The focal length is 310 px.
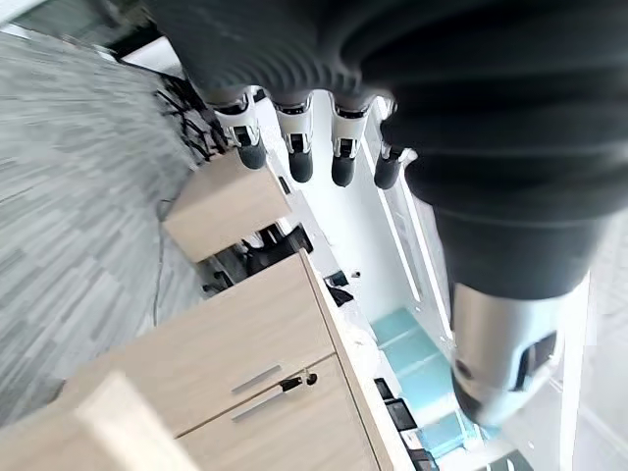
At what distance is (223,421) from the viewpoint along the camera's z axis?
1.782ft

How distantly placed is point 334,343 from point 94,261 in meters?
1.169

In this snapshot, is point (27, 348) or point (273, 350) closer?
point (273, 350)

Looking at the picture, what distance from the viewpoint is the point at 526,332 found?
6.3 cm

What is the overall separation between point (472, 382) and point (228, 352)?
0.666 meters

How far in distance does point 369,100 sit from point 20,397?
1106mm

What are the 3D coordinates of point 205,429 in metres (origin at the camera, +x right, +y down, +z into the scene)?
(-0.201, 0.307, 0.544)

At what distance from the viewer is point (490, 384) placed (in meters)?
0.074

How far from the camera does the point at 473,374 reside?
7.6 centimetres

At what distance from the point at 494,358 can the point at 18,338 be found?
118.4 centimetres

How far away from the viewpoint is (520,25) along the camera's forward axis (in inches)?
1.50

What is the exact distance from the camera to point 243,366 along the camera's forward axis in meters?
0.623

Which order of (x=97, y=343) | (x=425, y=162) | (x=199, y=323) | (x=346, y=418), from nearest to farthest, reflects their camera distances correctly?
1. (x=425, y=162)
2. (x=346, y=418)
3. (x=199, y=323)
4. (x=97, y=343)

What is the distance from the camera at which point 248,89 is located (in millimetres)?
112

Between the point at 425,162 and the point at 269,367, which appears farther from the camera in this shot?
the point at 269,367

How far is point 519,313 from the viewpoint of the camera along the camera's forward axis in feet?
0.198

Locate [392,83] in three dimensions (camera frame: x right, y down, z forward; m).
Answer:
(0.013, -0.030, 0.056)

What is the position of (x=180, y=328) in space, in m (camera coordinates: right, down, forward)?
(-0.369, 0.196, 0.816)

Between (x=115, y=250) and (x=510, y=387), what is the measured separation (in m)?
1.651

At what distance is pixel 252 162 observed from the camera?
17.0 centimetres

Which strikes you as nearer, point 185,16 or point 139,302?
point 185,16

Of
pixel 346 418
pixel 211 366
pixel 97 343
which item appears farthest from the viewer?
pixel 97 343

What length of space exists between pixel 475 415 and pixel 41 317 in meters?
1.242
